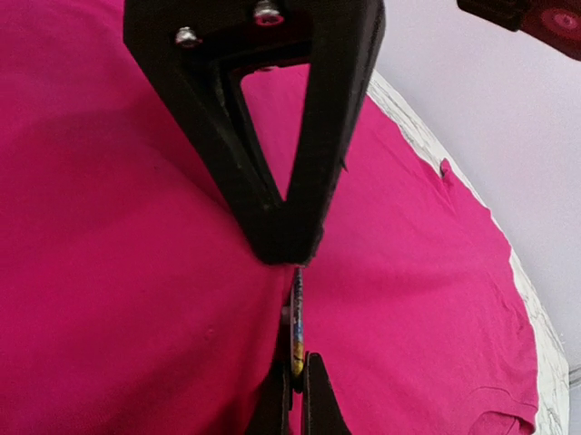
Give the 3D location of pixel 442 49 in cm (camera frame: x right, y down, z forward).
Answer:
(27.5, -28.8, 44.1)

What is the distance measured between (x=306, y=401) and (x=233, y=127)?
0.080 metres

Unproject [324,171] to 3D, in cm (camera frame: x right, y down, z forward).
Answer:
(1.0, -1.0, 7.4)

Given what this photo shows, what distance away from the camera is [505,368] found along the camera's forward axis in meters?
0.198

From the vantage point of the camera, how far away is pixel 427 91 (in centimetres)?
48.2

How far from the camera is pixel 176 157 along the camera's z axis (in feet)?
0.419

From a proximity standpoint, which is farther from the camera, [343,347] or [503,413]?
[503,413]

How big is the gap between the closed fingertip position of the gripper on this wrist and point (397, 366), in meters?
0.078

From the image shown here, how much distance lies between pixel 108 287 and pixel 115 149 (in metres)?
0.060

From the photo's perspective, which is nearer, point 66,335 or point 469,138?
point 66,335

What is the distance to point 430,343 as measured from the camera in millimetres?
165

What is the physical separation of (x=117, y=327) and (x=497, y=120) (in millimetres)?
556

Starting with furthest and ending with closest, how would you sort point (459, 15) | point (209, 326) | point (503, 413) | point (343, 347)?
1. point (459, 15)
2. point (503, 413)
3. point (343, 347)
4. point (209, 326)

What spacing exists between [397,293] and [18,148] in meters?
0.202

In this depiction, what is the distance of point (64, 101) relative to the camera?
0.375 feet

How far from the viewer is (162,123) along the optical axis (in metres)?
0.136

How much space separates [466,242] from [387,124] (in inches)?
6.17

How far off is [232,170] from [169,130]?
72 mm

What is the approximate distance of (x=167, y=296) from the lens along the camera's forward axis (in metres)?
0.092

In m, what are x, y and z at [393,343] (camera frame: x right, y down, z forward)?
(0.058, 0.067, 0.148)

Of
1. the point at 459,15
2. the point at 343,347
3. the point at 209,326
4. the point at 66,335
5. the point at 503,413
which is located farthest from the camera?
the point at 459,15

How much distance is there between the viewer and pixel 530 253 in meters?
0.421

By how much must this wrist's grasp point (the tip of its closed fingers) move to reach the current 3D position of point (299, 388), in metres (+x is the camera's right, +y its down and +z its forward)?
(0.003, -0.003, -0.014)

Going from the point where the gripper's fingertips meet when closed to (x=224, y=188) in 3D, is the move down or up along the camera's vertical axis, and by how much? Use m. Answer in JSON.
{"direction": "up", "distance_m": 0.059}

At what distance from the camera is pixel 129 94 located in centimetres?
13.7

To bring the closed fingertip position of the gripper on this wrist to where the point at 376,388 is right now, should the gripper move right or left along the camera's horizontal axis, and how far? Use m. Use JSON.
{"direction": "right", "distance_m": 0.042}
